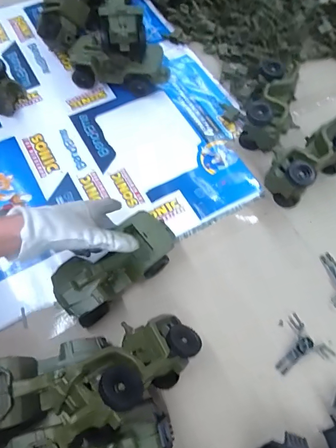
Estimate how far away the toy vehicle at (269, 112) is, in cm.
65.2
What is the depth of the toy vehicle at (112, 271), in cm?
51.1
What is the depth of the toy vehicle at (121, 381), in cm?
40.8
